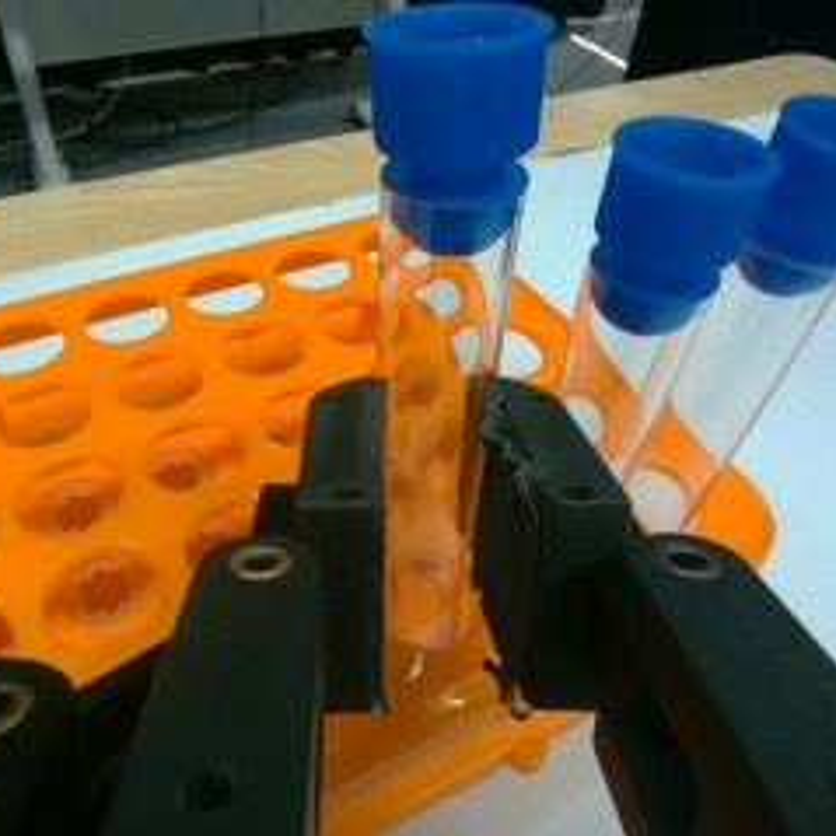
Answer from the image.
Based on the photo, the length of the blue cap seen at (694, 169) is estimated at two centimetres.
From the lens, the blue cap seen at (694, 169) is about eight centimetres away.
